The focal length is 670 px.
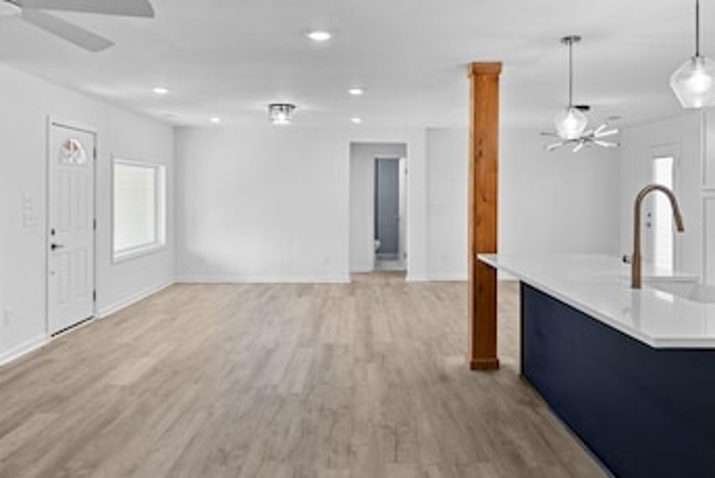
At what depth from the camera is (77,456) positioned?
11.5 ft

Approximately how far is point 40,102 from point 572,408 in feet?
16.4

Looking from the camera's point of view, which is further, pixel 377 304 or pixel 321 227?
pixel 321 227

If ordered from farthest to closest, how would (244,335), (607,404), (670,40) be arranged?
(244,335) > (670,40) > (607,404)

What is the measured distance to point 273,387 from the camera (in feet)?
15.5

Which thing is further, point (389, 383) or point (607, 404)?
point (389, 383)

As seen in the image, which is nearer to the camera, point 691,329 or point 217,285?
point 691,329

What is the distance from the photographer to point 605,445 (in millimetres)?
3268

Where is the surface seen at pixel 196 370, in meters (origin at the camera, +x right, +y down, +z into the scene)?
(-1.23, 1.00, 5.17)

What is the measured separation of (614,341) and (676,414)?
66 centimetres

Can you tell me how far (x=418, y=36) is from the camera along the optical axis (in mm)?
4235

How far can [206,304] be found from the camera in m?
8.20

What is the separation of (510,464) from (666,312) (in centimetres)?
127

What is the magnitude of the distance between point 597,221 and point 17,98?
26.6 ft

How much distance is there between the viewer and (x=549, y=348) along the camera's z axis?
4250mm

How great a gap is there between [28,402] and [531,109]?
6.04 metres

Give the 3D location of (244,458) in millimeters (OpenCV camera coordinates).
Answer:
(-576, 1115, 3465)

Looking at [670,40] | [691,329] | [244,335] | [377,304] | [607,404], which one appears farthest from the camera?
[377,304]

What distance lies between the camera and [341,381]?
4.88 meters

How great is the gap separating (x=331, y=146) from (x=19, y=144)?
200 inches

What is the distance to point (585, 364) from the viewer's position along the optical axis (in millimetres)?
3581

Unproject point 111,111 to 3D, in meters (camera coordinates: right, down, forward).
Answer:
(-2.77, -1.45, 7.50)

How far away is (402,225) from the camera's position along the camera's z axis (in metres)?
12.4
